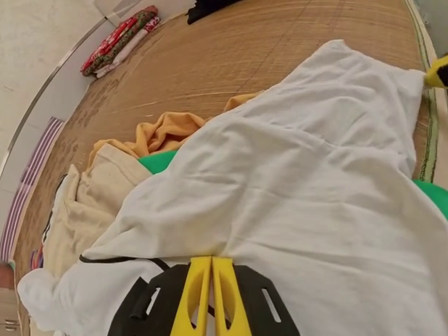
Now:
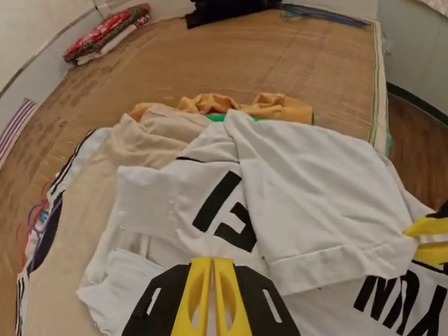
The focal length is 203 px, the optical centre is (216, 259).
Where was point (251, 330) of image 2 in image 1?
on the gripper
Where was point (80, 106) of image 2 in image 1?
[88, 128]
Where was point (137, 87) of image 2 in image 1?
[129, 104]
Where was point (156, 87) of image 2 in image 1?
[143, 102]
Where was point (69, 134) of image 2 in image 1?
[76, 161]
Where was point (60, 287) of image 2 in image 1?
out of view
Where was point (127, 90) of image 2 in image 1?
[122, 108]
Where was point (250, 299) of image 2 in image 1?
on the gripper
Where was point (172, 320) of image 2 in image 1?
on the gripper
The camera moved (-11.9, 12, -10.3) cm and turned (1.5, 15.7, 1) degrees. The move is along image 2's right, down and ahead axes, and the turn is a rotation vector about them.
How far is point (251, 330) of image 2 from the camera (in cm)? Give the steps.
Same point in image 1: it moves with the camera, so can't triangulate
Estimated depth ≈ 7.7 cm
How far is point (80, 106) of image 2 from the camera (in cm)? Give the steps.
Same point in image 1: (88, 128)
Lens distortion: too large to triangulate
Estimated depth ≈ 57.8 cm
